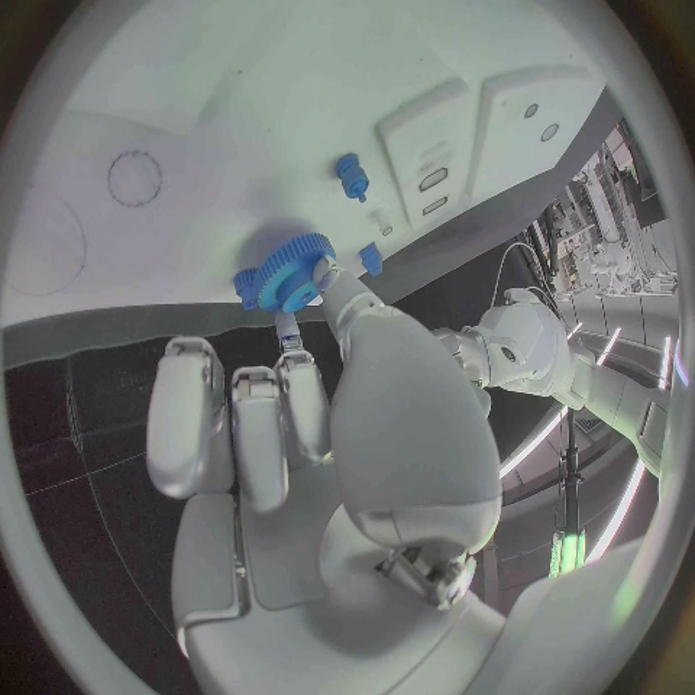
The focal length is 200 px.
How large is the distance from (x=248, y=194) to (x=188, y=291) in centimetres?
8.6

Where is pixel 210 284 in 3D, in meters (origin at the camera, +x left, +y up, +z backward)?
(0.103, 0.040, -0.131)

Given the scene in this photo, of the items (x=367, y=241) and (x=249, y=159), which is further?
(x=367, y=241)

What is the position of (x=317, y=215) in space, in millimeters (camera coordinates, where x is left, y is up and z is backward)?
(16, 73, -122)

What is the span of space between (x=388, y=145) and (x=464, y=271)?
1.909 ft

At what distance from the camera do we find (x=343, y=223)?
0.144 m

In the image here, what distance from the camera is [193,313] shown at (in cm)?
15.4

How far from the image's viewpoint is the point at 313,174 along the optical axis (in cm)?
8.9

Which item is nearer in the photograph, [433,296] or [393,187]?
[393,187]

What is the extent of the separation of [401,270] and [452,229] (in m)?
0.109

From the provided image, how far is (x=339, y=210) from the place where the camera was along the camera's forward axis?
0.415ft

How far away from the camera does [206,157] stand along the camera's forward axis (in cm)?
5.3

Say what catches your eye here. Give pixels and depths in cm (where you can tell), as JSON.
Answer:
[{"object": "small blue peg", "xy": [352, 175], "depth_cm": 8.8}, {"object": "gear", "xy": [284, 271]}]

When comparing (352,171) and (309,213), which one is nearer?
(352,171)

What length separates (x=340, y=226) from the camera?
14.5 centimetres

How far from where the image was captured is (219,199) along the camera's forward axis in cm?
7.4

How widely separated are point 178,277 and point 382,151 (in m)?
0.145

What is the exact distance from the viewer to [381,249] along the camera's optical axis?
0.705 ft
